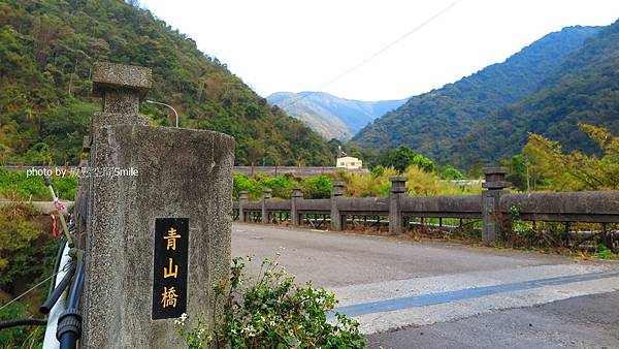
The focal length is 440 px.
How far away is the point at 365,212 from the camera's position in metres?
10.5

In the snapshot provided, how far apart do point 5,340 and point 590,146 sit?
1529 inches

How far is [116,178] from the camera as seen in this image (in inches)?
78.8

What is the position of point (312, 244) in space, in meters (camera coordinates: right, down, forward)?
(0.05, 1.30, 8.24)

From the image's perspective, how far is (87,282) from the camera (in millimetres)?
2074

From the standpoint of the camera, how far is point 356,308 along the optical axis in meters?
3.39

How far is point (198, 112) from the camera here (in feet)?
225

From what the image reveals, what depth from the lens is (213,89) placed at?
78.1 m

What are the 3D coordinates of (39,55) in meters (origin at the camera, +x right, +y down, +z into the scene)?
(-39.67, -17.52, 64.69)

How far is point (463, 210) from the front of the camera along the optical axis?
25.4 ft

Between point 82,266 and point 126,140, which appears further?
point 82,266

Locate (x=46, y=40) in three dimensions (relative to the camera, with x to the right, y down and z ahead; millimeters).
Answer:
(-39279, -19987, 65812)

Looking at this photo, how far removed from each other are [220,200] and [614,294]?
11.6ft

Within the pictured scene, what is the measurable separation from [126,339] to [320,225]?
1122 cm

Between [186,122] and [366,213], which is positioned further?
[186,122]

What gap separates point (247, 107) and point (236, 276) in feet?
230

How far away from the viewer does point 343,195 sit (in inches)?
461

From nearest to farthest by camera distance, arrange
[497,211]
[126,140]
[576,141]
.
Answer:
[126,140]
[497,211]
[576,141]

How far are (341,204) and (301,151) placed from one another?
54725mm

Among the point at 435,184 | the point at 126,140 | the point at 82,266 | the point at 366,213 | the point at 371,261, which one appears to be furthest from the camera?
the point at 435,184

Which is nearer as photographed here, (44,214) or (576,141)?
(44,214)

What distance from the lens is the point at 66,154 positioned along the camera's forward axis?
41.3 metres

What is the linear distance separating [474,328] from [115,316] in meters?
2.17
